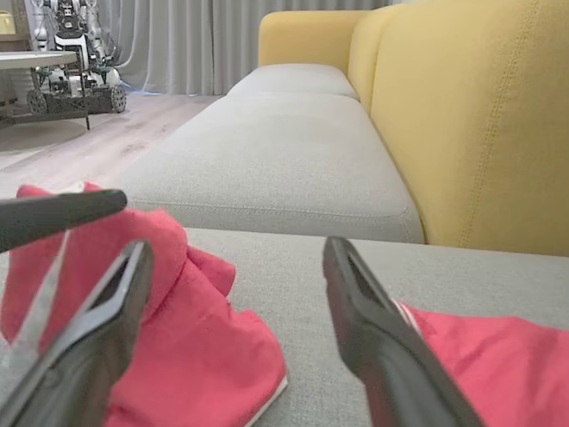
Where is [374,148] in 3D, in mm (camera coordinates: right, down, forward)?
(191, -140, 942)

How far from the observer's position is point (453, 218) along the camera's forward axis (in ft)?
2.110

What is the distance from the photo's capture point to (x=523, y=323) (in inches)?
12.58

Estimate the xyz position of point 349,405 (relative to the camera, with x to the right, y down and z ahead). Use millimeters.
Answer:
(39, 119, 282)

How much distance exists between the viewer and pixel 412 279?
42.0 centimetres

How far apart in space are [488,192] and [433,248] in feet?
0.515

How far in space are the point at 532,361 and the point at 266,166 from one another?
0.549 metres

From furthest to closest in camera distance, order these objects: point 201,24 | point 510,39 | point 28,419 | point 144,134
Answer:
point 201,24 > point 144,134 > point 510,39 > point 28,419

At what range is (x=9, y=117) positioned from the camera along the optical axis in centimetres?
224.5

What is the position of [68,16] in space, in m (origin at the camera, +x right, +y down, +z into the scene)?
(-1.338, -1.223, 2.419)

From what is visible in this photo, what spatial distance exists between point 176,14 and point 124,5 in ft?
1.497

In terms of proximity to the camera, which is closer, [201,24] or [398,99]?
[398,99]

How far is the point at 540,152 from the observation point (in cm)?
55.2

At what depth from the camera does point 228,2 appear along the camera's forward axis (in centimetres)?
325.6

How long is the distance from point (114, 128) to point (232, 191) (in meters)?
1.978

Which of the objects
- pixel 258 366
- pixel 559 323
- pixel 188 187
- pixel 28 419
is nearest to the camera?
pixel 28 419

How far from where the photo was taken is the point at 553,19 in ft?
1.658

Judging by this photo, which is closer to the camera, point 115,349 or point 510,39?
point 115,349

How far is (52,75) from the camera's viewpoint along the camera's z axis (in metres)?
2.618

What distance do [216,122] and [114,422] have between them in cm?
90.9

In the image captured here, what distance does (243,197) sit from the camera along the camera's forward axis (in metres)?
0.685

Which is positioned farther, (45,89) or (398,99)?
(45,89)

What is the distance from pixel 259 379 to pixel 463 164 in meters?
0.459
